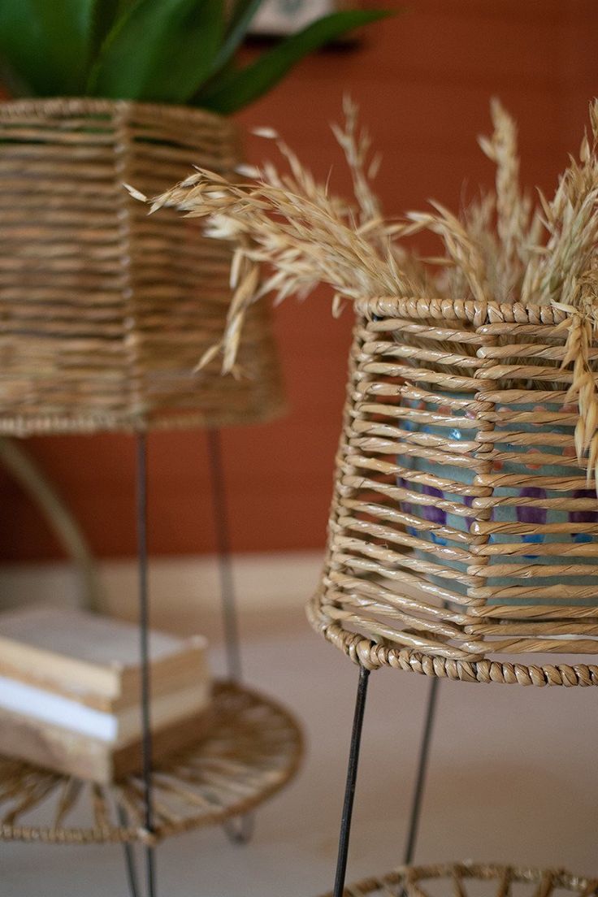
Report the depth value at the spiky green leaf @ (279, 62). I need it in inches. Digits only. 43.1
